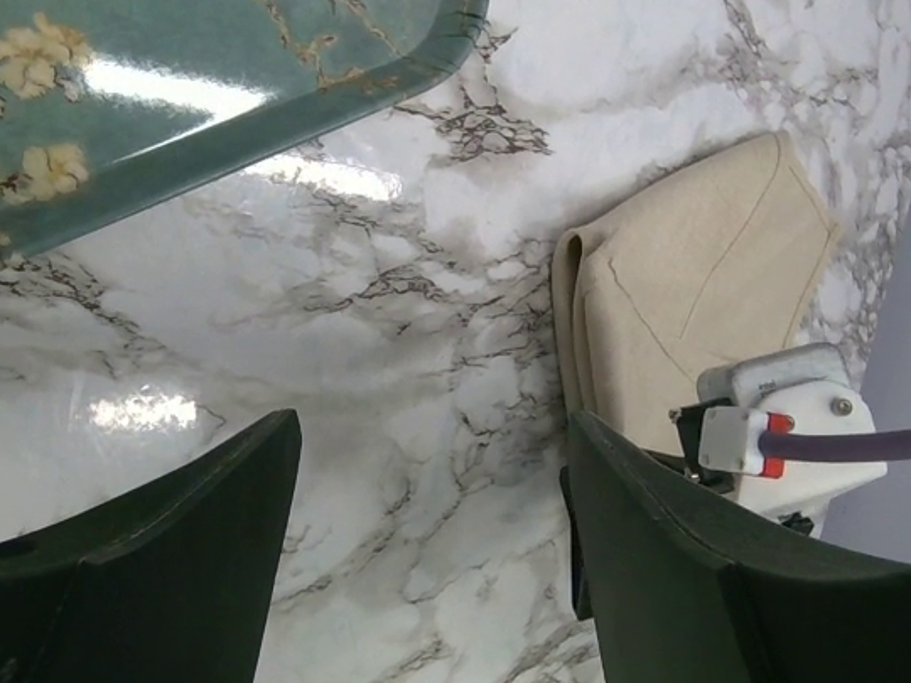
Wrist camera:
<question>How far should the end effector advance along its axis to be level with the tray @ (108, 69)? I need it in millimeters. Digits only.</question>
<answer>98</answer>
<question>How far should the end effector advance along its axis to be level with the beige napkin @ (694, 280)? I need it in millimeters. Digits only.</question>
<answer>217</answer>
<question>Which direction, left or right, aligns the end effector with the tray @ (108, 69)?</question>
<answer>left</answer>
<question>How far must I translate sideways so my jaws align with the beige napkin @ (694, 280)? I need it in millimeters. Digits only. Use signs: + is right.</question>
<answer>155</answer>
